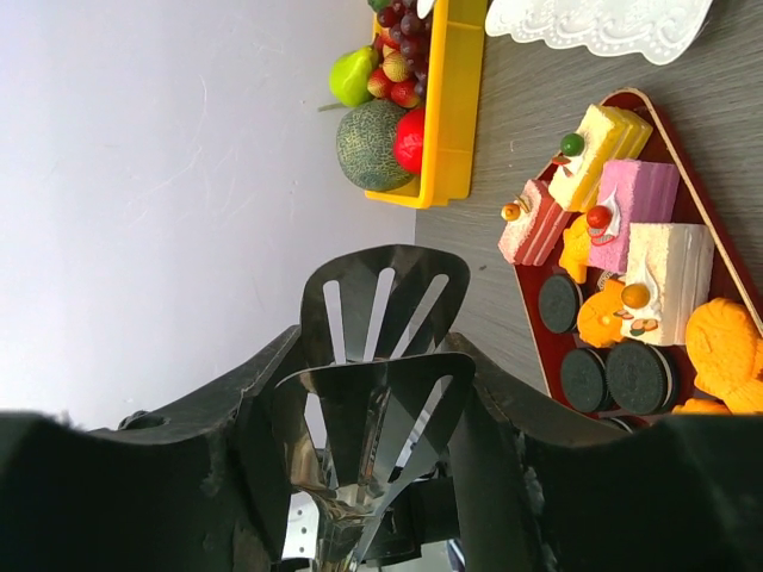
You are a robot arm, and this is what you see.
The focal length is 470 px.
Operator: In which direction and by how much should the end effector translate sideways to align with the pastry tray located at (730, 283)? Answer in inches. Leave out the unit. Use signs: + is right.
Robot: 7.2
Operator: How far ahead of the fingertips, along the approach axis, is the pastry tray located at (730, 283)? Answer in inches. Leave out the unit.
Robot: 2.9
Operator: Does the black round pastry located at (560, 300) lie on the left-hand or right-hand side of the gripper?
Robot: right
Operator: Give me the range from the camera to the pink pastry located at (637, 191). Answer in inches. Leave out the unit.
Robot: 10.3
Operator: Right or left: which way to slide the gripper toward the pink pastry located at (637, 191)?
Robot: right
